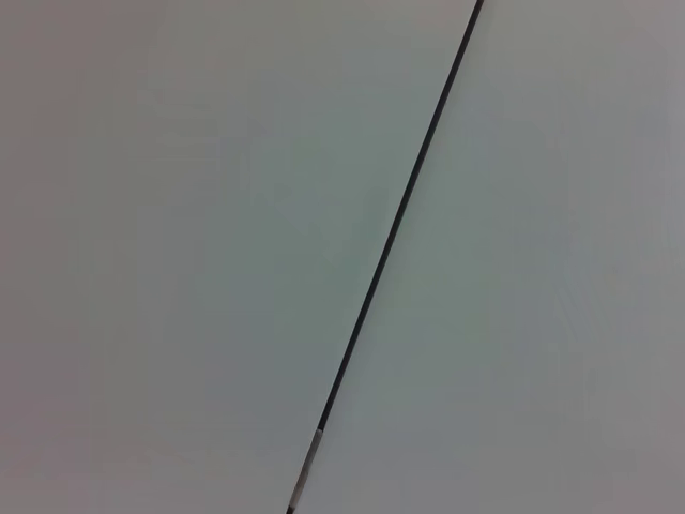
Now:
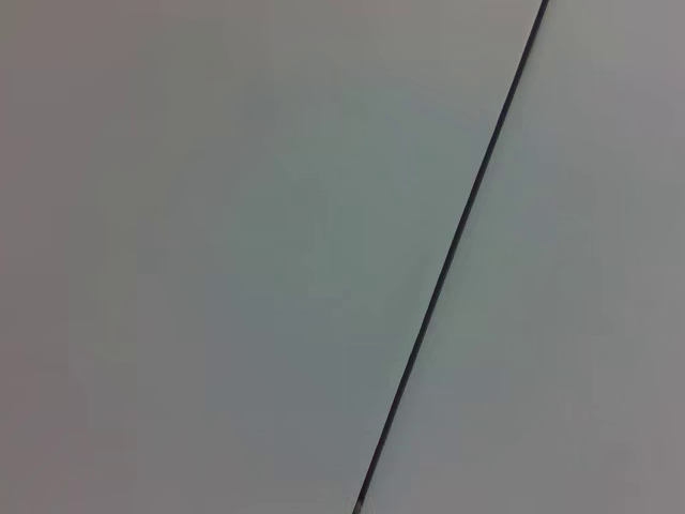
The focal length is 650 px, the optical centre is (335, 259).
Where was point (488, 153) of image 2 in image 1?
[451, 75]
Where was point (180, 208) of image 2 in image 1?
[130, 127]
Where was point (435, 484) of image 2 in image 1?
[396, 408]
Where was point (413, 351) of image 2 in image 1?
[375, 278]
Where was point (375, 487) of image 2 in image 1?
[336, 412]
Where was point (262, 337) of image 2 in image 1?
[220, 263]
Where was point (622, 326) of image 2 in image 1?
[583, 250]
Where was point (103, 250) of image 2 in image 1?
[49, 170]
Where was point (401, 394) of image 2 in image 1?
[363, 321]
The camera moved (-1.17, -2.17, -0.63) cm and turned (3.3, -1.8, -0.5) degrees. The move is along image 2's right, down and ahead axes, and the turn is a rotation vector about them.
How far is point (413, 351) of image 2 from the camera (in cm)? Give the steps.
In image 1: (375, 278)
Lens distortion: small
Without the rotation = (375, 278) rotated by (-3.3, 1.8, 0.5) degrees = (395, 316)
Parallax in y = 316 - 351 = -35 px
Pixels from centre = 316 - 259 = 57 px
Depth = (focal length * move down - pixels from centre * move ahead) / parallax = (650 * (-2.17) - 57 * (-0.63)) / (-35) = (-1410.5 - (-35.91)) / (-35) = -1374.59 / (-35) = 39.3 cm
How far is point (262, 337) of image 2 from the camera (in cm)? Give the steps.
In image 1: (220, 263)
Lens distortion: small
Without the rotation = (220, 263) rotated by (-3.3, 1.8, 0.5) degrees = (241, 299)
Parallax in y = 299 - 337 = -38 px
Pixels from centre = 299 - 259 = 40 px
Depth = (focal length * move down - pixels from centre * move ahead) / parallax = (650 * (-2.17) - 40 * (-0.63)) / (-38) = (-1410.5 - (-25.2)) / (-38) = -1385.3 / (-38) = 36.5 cm
